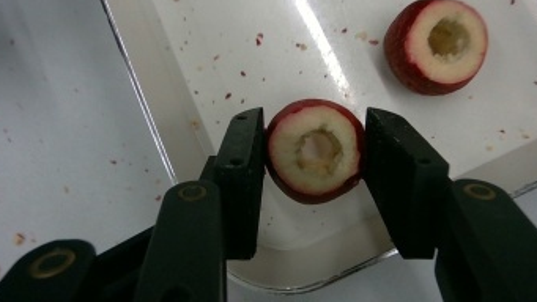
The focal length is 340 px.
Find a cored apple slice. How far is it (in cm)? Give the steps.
Pixel: (315, 129)
Opposite edges: (314, 99), (314, 203)
Size in pixels = 203 - 99 = 104 px
Physical size ≈ 2.5 cm
Distance from the camera = focal length · physical size / size in pixels = 340 · 2.5 / 104 = 8.2 cm
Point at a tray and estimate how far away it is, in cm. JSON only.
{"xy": [252, 10], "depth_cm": 12.9}
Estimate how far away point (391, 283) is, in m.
0.117
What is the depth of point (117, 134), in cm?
12.9
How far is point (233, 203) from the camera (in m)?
0.069
